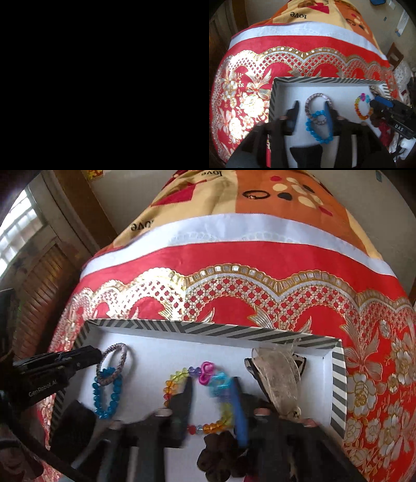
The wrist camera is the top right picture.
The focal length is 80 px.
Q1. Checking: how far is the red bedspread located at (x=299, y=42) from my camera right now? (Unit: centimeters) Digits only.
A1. 16.9

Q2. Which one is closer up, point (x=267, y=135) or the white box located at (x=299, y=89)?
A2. point (x=267, y=135)

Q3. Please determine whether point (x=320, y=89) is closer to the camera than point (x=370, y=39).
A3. Yes.

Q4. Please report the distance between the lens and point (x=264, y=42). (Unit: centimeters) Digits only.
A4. 15.2

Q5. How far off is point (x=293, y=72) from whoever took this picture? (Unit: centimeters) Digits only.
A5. 15.8

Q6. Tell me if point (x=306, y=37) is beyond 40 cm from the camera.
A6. No.

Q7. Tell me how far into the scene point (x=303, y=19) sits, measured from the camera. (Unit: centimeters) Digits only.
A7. 17.5

